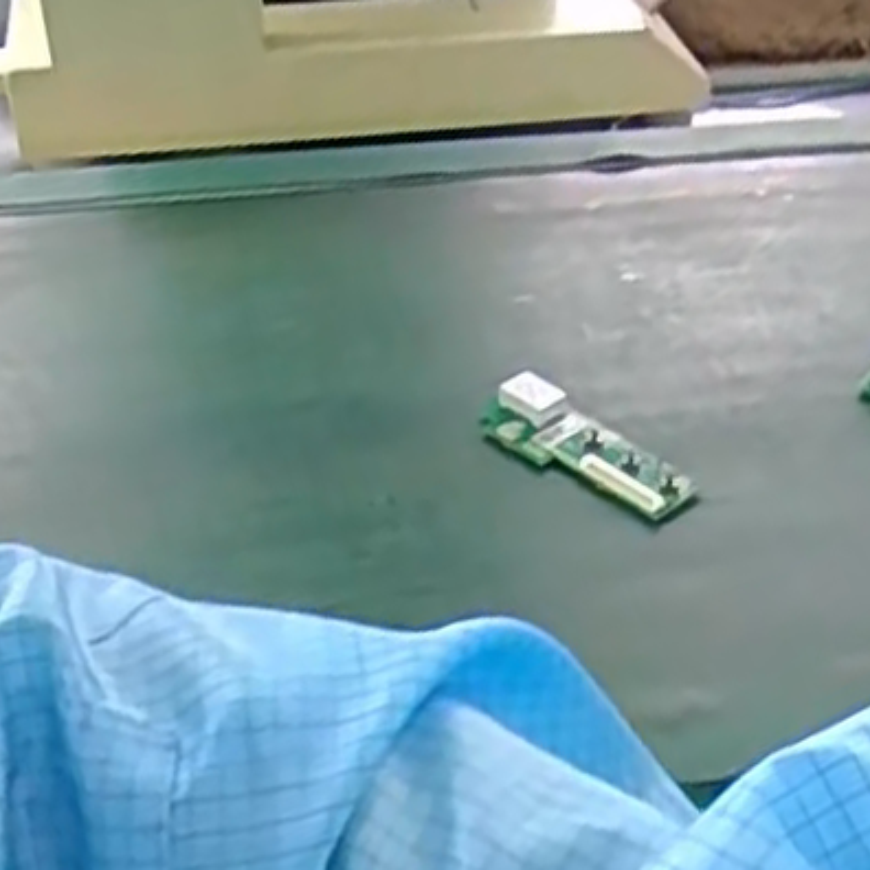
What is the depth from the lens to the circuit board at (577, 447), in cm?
61.0
